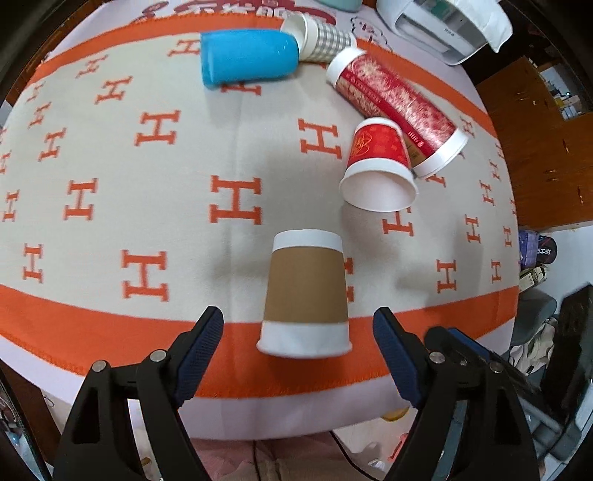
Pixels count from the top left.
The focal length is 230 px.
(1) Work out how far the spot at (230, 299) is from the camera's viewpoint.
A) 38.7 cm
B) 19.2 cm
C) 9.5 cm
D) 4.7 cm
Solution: B
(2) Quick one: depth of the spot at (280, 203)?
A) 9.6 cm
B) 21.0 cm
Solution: B
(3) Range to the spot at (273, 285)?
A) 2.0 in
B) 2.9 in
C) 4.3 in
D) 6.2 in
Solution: D
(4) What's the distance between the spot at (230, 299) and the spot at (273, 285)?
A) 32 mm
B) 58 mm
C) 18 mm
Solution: B
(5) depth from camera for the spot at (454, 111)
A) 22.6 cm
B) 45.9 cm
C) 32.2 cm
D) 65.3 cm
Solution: C
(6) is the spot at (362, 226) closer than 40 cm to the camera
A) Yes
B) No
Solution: A
